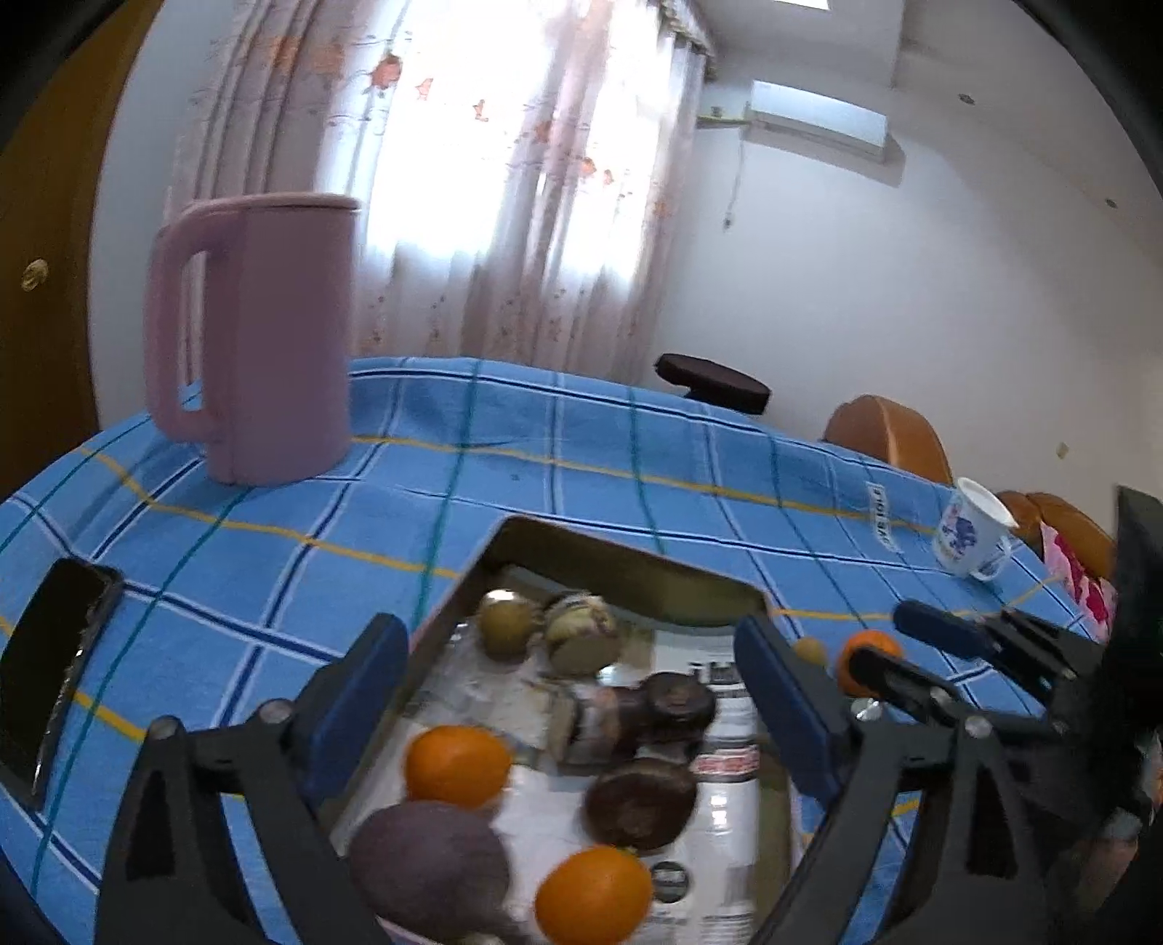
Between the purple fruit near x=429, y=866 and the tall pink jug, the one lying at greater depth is the tall pink jug.
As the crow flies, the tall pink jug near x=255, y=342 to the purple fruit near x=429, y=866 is 30.6 cm.
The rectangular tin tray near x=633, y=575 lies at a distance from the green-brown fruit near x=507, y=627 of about 7.7 cm.
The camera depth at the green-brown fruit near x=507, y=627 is 19.5 cm.
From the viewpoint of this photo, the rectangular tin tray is 23.6 cm away.
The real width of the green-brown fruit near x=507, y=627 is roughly 2.9 cm.
